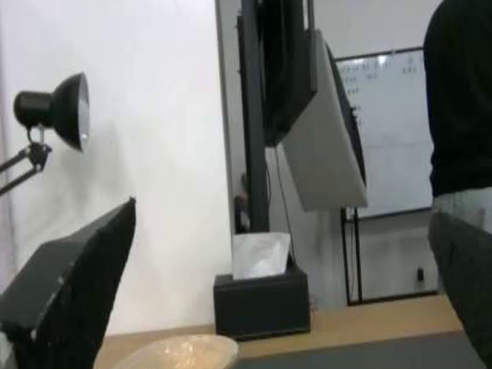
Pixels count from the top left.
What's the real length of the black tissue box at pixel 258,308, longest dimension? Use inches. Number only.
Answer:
7.6
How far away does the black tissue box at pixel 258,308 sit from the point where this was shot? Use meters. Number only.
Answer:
0.797
